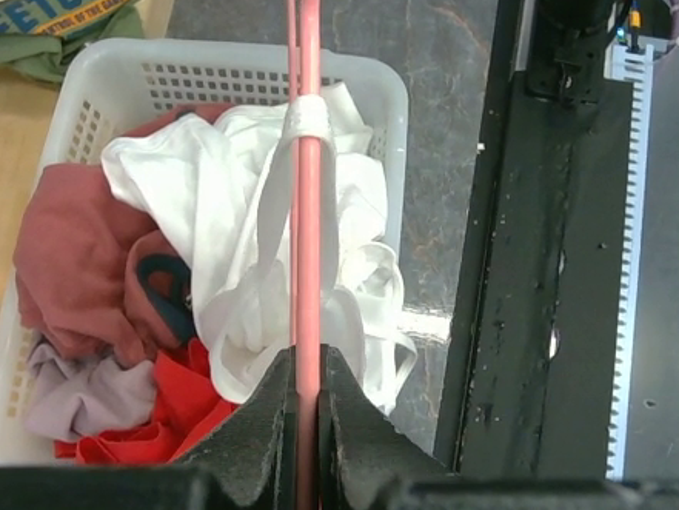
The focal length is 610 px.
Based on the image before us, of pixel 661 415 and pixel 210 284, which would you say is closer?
pixel 210 284

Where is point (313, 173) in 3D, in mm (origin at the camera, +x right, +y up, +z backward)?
(-5, 16, -121)

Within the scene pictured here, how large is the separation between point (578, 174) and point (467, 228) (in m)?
0.11

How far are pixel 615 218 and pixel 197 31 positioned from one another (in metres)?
0.43

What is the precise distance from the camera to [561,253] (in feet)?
1.75

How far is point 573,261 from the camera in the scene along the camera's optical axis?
53.1 cm

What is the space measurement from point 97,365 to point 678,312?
0.47 meters

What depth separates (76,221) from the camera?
1.305ft

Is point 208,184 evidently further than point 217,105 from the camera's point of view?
No

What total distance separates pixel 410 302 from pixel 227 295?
0.20 metres

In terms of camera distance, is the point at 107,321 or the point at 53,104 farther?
the point at 53,104

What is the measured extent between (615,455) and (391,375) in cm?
22.1

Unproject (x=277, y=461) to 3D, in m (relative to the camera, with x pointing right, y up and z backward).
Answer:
(-0.009, -0.028, -0.082)

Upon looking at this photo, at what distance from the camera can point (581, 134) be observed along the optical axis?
1.871ft

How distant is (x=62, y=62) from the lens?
52.4cm

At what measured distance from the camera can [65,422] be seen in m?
0.37

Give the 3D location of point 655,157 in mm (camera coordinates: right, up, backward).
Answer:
(288, 88, -564)

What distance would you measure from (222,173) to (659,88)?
435mm

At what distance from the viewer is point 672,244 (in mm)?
537

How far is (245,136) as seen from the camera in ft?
1.39

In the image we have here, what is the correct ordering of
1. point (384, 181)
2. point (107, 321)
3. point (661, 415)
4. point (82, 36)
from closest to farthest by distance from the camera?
point (107, 321)
point (384, 181)
point (661, 415)
point (82, 36)

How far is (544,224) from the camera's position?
1.778 feet

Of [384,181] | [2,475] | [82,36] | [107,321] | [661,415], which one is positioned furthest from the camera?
[82,36]
